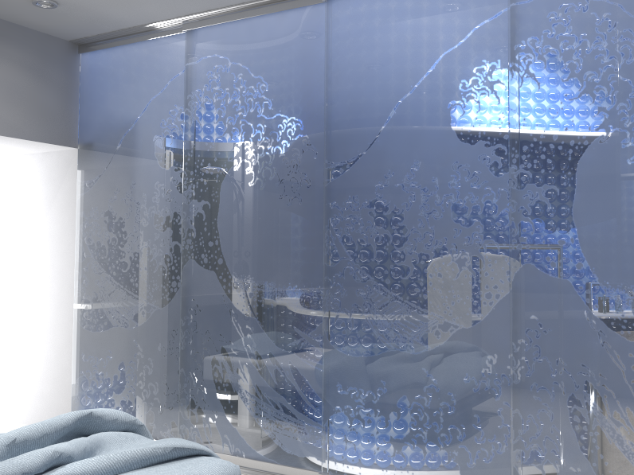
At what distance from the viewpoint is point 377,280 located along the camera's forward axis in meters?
3.70

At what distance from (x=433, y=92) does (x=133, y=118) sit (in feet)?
7.22

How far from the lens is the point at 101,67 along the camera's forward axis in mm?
4964

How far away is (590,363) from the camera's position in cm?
308

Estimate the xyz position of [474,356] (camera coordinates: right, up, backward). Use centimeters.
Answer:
(76, -58, -340)

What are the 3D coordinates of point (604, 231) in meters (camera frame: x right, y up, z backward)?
(1.27, 0.03, -3.06)

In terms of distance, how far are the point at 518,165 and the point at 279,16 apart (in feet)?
5.65

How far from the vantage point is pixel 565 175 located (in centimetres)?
316

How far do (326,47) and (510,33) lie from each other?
106cm

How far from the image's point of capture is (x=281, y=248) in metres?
4.06

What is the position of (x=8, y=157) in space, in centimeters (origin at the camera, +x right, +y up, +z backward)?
(-237, 61, -553)

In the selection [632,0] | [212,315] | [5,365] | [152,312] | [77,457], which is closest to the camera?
[77,457]

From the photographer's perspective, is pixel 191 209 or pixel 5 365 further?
pixel 5 365

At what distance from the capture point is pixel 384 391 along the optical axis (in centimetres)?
366

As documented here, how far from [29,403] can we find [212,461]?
3.04m

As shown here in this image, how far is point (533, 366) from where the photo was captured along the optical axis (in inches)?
127

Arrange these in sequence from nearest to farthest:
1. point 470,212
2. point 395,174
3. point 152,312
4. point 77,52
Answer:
point 470,212, point 395,174, point 152,312, point 77,52

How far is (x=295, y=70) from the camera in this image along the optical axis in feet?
13.3

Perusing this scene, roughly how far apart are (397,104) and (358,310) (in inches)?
43.6

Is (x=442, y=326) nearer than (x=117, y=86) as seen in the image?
Yes

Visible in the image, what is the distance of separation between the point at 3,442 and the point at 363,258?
1.87 metres

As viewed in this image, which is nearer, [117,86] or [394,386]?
[394,386]

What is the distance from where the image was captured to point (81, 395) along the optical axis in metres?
4.97
